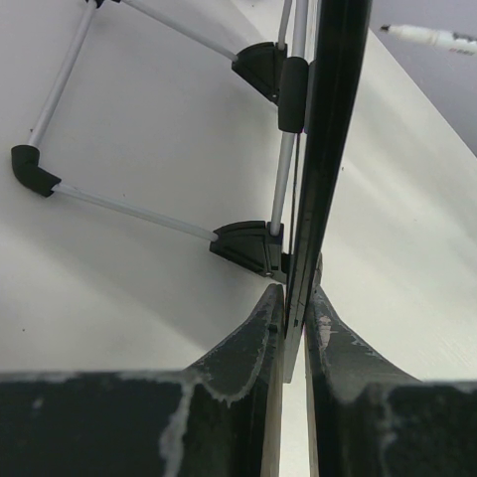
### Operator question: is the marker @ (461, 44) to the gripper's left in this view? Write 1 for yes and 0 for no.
0

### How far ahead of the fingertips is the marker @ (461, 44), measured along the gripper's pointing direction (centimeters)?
Looks like 16.7 centimeters.

